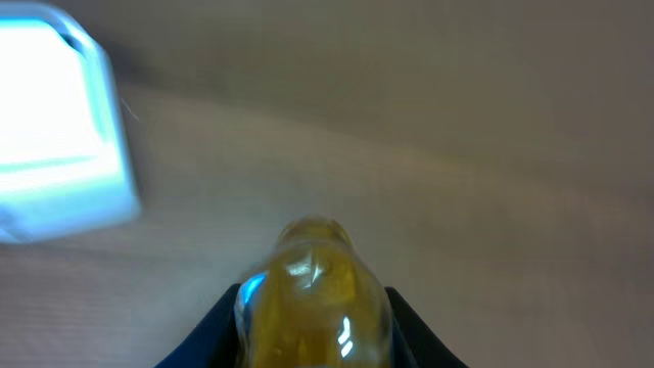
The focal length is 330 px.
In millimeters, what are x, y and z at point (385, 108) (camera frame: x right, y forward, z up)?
(66, 352, 78)

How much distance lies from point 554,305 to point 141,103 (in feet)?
1.385

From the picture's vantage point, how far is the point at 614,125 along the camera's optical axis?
0.448 meters

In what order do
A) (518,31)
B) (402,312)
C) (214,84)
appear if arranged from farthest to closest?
(518,31) > (214,84) > (402,312)

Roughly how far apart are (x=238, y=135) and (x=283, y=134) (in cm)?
4.1

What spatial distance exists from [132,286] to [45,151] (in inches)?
4.08

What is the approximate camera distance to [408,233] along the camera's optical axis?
30.4 cm

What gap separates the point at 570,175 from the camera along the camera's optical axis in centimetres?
39.5

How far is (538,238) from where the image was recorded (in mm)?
345

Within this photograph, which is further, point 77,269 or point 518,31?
point 518,31

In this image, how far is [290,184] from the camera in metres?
0.295

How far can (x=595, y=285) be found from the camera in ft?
1.123

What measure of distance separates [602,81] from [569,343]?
37.7cm

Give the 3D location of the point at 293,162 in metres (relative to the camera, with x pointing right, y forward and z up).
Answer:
(-0.027, 0.304, 0.018)

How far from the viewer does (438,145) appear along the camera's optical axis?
14.06 inches

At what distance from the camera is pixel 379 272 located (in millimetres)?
281

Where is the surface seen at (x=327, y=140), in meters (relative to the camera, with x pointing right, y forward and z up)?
(0.004, 0.322, 0.040)

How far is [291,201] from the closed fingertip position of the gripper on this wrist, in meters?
0.196

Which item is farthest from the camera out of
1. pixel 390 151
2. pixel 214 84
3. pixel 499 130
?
pixel 499 130

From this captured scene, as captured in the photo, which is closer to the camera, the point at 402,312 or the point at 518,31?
the point at 402,312

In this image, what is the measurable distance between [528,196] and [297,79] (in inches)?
11.10

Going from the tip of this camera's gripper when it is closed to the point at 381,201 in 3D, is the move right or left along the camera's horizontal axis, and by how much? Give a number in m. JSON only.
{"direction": "right", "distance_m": 0.054}

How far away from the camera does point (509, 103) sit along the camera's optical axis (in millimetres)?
404

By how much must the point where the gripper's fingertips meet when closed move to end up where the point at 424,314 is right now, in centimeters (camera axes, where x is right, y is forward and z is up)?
(8.5, 18.3, -7.6)

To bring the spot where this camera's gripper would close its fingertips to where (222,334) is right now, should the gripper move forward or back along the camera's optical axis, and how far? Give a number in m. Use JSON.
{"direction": "back", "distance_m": 0.028}

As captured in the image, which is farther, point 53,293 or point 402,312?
point 53,293

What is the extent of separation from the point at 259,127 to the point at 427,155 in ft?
0.576
